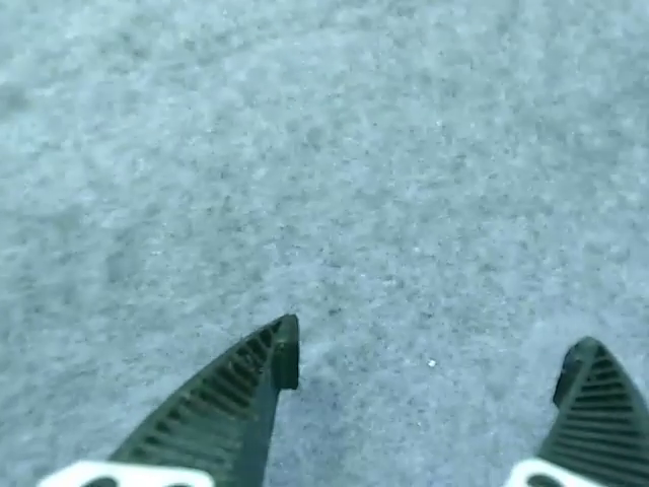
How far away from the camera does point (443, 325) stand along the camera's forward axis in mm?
136

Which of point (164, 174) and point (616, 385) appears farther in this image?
point (164, 174)

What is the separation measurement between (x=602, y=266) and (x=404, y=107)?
8.0 centimetres

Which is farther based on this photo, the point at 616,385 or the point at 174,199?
the point at 174,199

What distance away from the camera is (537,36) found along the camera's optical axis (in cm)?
15.6

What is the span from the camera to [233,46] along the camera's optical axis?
0.15 meters

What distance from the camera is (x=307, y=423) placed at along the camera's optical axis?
0.13m

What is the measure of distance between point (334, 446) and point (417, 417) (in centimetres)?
2.5

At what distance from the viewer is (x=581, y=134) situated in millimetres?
150

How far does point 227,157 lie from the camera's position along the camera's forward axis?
5.56 inches

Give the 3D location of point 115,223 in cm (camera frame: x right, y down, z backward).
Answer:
(-6.5, -0.6, -13.5)

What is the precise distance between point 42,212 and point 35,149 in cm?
2.0

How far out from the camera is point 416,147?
0.478 feet

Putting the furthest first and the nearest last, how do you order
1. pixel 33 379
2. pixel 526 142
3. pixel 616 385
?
pixel 526 142
pixel 33 379
pixel 616 385

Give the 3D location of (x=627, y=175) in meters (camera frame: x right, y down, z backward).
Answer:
(0.094, -0.022, -0.148)

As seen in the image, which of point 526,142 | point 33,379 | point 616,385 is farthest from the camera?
point 526,142

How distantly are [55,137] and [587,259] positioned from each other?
168 mm

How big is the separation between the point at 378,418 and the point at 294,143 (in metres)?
0.09

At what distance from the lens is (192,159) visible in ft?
0.46

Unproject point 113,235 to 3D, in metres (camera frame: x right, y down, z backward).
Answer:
(-0.066, -0.002, -0.135)

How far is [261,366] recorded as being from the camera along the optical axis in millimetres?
103
